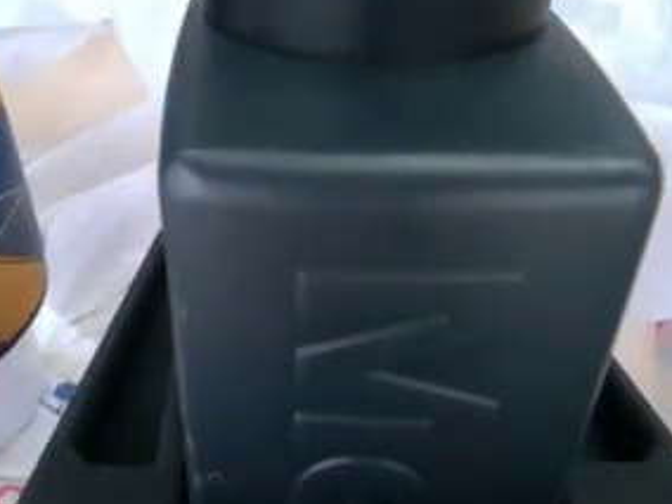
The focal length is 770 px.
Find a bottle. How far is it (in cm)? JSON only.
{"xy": [412, 181], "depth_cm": 5.2}
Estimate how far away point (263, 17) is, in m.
0.062
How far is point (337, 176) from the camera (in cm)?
5.2
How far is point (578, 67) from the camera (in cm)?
6.3
